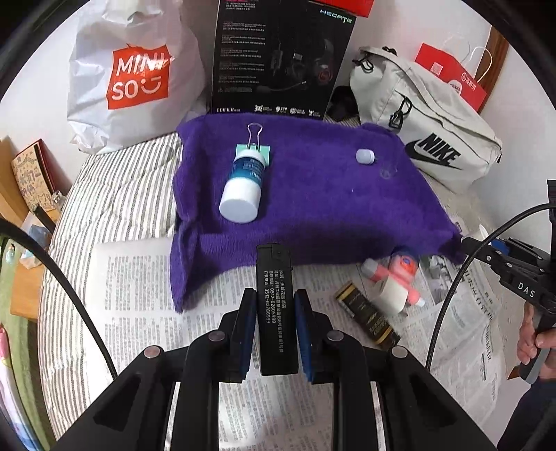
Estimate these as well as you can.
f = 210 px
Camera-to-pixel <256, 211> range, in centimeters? 18.9 cm
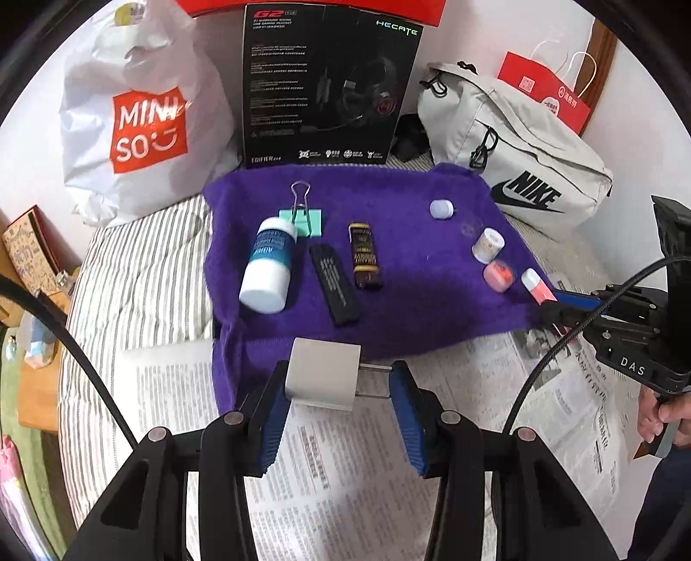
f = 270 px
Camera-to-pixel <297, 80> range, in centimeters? 22.4 cm
